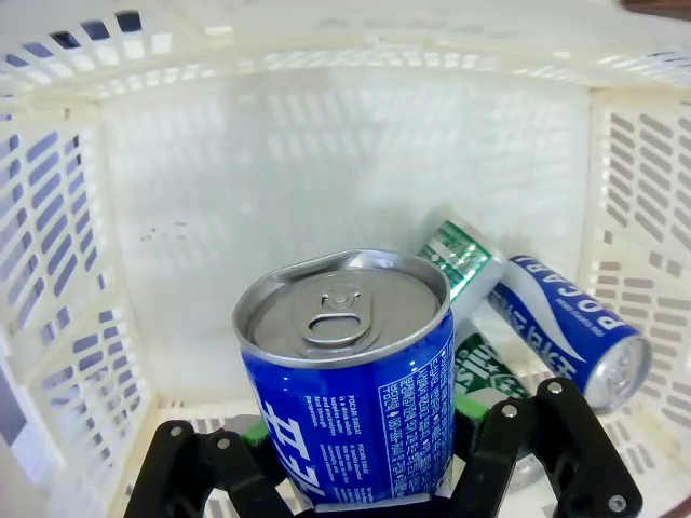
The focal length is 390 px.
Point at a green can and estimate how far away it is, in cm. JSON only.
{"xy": [464, 259], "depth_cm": 22.8}
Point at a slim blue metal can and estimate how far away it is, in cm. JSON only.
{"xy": [351, 405], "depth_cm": 8.2}
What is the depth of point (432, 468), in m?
0.096
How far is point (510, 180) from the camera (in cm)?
26.2
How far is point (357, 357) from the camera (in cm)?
8.0
